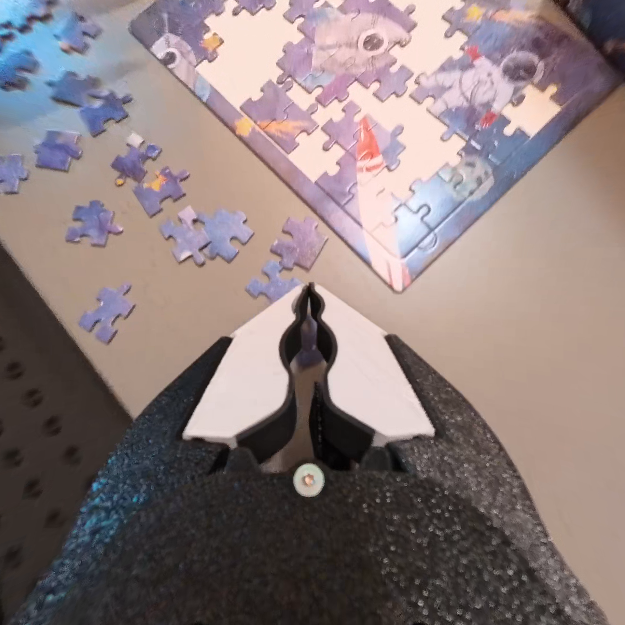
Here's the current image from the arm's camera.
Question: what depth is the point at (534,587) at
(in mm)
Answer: 39 millimetres

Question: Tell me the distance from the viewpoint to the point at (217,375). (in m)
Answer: 0.079 metres

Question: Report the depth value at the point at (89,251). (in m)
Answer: 0.188 metres

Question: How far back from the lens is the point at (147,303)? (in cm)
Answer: 18.0 centimetres

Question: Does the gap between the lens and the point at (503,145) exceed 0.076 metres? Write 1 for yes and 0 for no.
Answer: 1

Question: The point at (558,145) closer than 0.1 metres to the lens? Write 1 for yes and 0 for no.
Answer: 0

